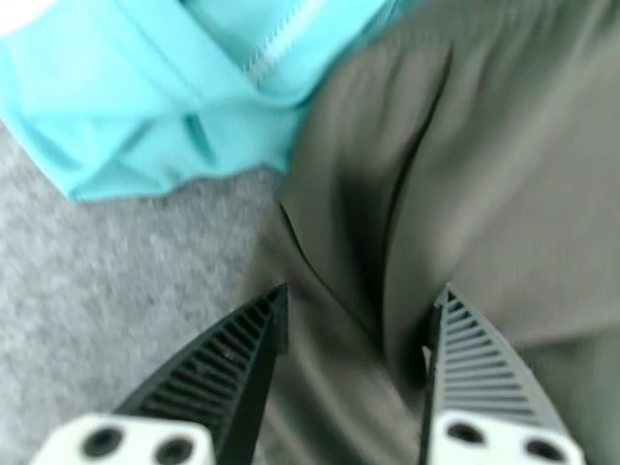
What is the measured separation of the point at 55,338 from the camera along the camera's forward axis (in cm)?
13.4

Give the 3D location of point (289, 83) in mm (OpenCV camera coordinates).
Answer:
(-4, -38, 116)

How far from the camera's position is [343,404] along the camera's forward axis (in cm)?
13.5

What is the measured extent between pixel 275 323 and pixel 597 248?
102mm

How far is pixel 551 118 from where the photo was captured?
5.43 inches

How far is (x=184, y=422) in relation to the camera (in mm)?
81

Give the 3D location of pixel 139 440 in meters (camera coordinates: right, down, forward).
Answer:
(-0.026, 0.034, 0.071)

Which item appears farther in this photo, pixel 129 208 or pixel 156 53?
pixel 129 208

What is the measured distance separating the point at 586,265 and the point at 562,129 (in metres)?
0.04

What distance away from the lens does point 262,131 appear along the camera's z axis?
4.71 inches

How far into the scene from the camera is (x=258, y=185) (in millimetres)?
146

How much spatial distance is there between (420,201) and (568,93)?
0.194ft

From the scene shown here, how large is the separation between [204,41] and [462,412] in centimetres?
9.3

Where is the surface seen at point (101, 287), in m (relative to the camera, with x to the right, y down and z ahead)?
(-0.063, 0.018, 0.137)

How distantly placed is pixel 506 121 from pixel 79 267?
139mm

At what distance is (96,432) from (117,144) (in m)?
0.07

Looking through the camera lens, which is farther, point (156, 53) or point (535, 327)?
point (535, 327)

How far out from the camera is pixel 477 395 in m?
0.08

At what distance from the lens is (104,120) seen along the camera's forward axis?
0.376 ft

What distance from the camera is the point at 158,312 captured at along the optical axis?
0.452 ft
